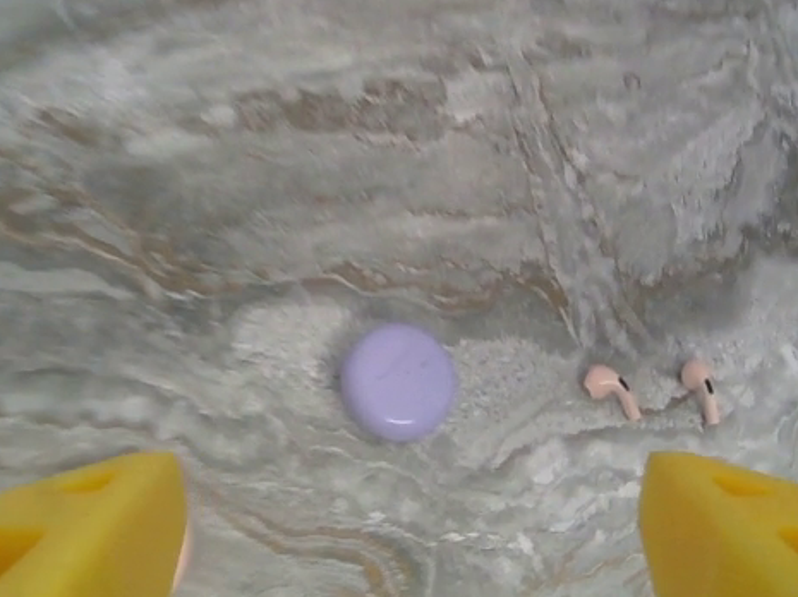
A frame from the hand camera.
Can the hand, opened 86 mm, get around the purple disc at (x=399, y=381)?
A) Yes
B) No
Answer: A) Yes
